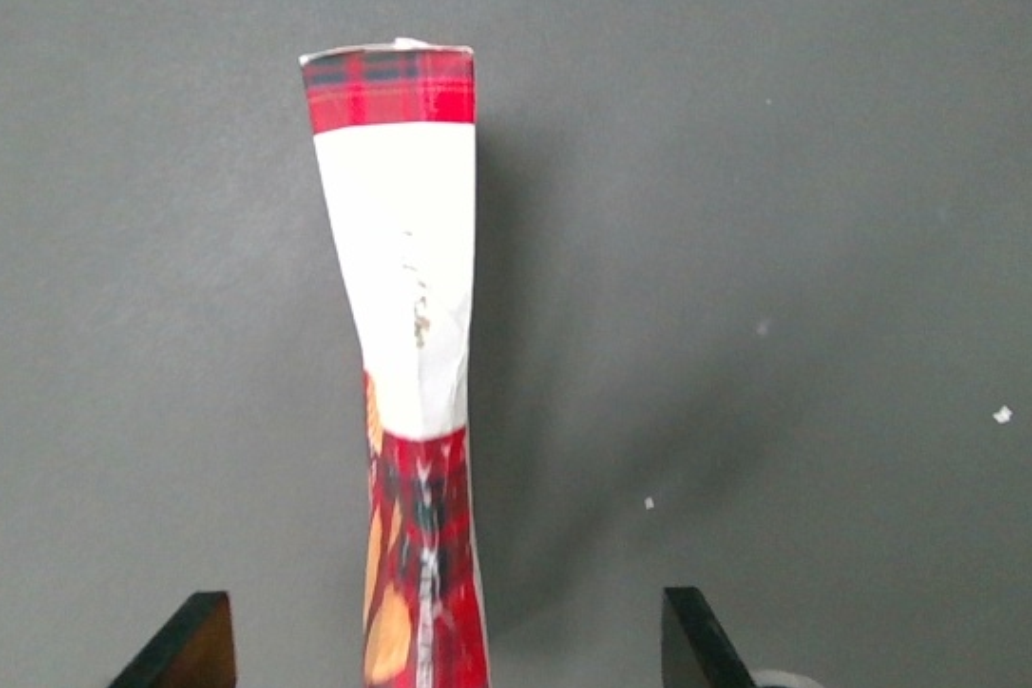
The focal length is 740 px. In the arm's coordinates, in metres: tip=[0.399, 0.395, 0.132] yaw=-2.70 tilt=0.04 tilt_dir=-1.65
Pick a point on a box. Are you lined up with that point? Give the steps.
Box: at (415, 464)
Spot straight below the gripper: (446, 544)
Error right in the image ≈ -0.009 m
Error up in the image ≈ 0.022 m
Image right, in the arm's axes = (cos(yaw), sin(yaw)) = (cos(-2.70), sin(-2.70)) = (-0.904, -0.427)
Image up, in the arm's axes = (-sin(yaw), cos(yaw)) = (0.427, -0.904)
Move = error right × image right + error up × image up = -0.009 × (-0.904, -0.427) + 0.022 × (0.427, -0.904) = (0.018, -0.016) m
Target = tip + move = (0.399, 0.395) + (0.018, -0.016) = (0.417, 0.379) m
Distance to move = √(0.018² + (-0.016)²) = 0.024 m
Lined up (within 0.02 m)? 0.024 ≥ 0.02, so no
